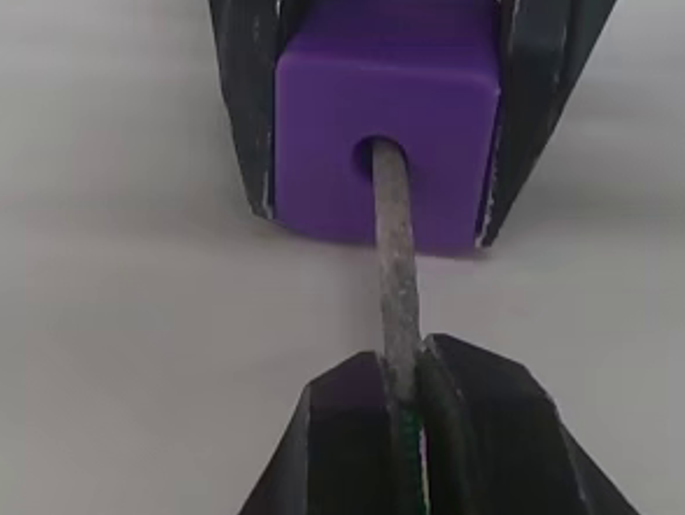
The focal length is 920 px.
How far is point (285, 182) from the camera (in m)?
0.129
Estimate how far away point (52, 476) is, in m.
0.104
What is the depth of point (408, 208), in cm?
12.2
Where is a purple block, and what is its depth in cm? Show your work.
Position in the image: (394, 61)
Endpoints: (275, 101), (493, 127)
Apparent span = sqrt((493 - 275)**2 + (127 - 101)**2) = 220 px
Real span ~ 2.9 cm
Depth = focal length * real span / apparent span = 920 * 2.9 / 220 = 12.1 cm
